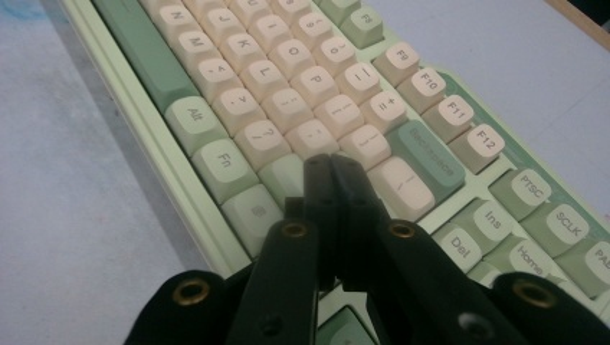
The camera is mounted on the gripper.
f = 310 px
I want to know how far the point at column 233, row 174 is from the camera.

115 mm

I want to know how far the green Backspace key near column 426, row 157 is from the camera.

132 mm

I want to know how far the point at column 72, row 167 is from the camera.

131 mm

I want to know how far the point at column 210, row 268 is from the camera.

117 mm

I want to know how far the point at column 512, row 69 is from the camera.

241 mm

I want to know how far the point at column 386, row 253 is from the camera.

68 mm

